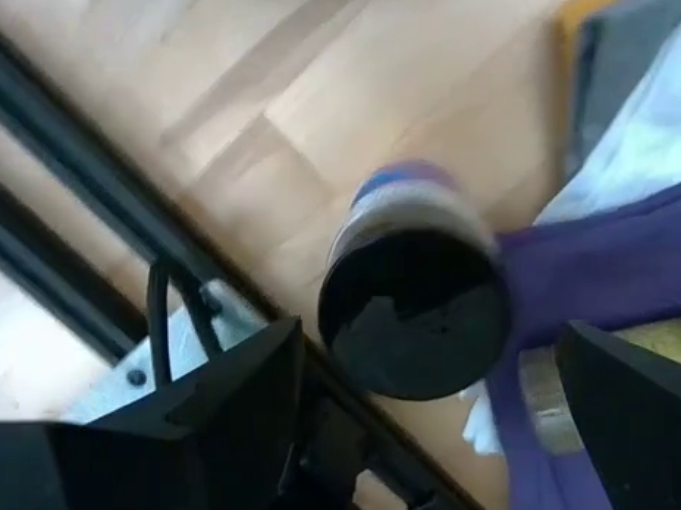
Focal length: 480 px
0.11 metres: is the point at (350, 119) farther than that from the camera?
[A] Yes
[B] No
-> A
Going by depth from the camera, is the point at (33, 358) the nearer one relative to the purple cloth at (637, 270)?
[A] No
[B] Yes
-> A
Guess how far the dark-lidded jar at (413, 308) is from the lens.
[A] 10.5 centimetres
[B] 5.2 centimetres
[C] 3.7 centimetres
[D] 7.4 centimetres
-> A
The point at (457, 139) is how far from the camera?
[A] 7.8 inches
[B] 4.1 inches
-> A
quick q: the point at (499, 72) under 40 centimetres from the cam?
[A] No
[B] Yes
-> B
